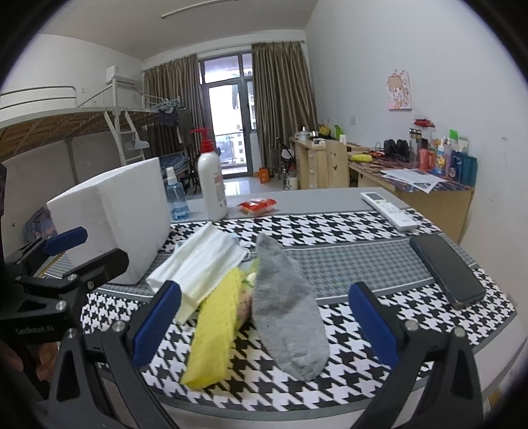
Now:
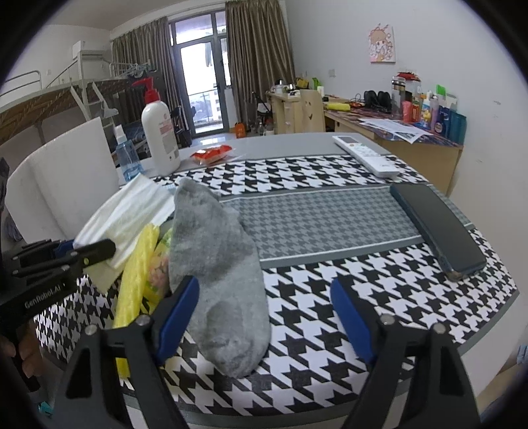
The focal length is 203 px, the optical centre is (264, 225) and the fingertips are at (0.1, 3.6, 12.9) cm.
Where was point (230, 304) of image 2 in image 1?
[300, 329]
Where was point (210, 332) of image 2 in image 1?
[286, 349]
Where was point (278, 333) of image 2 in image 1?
[334, 349]
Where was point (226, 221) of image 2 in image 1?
[293, 268]
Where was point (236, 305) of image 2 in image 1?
[304, 330]
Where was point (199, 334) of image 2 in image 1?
[277, 351]
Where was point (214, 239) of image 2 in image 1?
[286, 282]
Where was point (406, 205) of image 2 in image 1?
[422, 254]
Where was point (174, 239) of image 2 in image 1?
[257, 281]
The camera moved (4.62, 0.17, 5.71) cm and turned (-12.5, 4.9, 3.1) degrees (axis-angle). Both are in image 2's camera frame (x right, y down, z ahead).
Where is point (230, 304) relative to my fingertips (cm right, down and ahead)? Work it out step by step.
Same point in image 1: (300, 329)
Lens distortion: too large to triangulate
Depth ≈ 13.4 cm
Right of the camera ≈ -2.4 cm
Down from the camera ≈ 5.6 cm
Offset = (right, down, depth) - fingertips = (-2.4, 5.6, 13.4) - (0.1, 3.6, 12.9) = (-2.5, 2.0, 0.5) cm
Between the fingers? no
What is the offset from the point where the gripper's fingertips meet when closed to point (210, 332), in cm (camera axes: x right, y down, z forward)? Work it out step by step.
Same point in image 1: (286, 349)
Lens distortion: too large to triangulate
Depth ≈ 11.0 cm
Right of the camera ≈ -3.3 cm
Down from the camera ≈ 6.6 cm
Offset = (right, down, depth) - fingertips = (-3.3, 6.6, 11.0) - (0.1, 3.6, 12.9) = (-3.4, 3.0, -1.9) cm
Between the fingers? no
